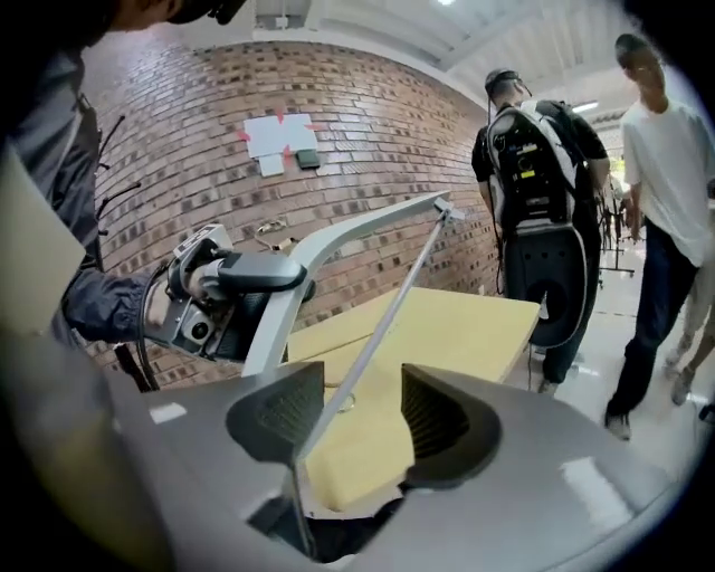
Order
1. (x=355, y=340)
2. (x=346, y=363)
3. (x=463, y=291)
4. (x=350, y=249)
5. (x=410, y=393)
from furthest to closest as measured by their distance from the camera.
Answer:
(x=463, y=291), (x=350, y=249), (x=355, y=340), (x=346, y=363), (x=410, y=393)

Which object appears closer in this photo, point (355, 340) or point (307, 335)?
point (355, 340)

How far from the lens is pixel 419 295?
0.675 meters

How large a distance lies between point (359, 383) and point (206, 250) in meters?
0.334

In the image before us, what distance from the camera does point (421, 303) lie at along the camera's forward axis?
597 millimetres

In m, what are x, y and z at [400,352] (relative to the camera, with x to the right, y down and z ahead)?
(0.087, 0.163, 0.371)

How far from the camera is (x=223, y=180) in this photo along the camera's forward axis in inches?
19.17

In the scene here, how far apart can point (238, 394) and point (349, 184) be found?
821 millimetres

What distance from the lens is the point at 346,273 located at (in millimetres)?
742

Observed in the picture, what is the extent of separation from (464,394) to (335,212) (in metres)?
0.745

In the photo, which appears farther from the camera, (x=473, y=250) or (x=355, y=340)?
(x=473, y=250)

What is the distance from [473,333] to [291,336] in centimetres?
61.7

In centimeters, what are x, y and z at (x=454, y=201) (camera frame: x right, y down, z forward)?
(63.6, -56.2, 104.1)

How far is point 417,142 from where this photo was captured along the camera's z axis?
0.871 m

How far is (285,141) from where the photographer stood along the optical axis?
0.566m

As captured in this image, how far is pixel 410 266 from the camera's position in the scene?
898 mm

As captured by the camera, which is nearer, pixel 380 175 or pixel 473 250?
pixel 380 175

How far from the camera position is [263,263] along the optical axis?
0.129 m

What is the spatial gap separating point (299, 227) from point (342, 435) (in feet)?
2.182

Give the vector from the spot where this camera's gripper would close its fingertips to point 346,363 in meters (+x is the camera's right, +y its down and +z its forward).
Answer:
(-0.032, 0.142, 0.275)

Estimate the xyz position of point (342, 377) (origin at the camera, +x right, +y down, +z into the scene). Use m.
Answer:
(-0.045, 0.206, 0.339)

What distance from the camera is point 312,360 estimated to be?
16.79 inches

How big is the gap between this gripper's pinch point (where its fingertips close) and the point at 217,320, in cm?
15.4

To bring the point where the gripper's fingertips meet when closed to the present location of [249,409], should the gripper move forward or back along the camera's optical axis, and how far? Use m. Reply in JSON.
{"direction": "back", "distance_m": 0.054}

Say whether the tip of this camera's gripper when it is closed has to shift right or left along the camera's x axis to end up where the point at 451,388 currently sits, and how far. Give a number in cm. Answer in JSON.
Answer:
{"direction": "right", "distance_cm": 5.0}

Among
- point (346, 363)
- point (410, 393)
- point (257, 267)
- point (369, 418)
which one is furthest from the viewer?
point (346, 363)

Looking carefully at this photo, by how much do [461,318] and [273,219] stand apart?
726 mm
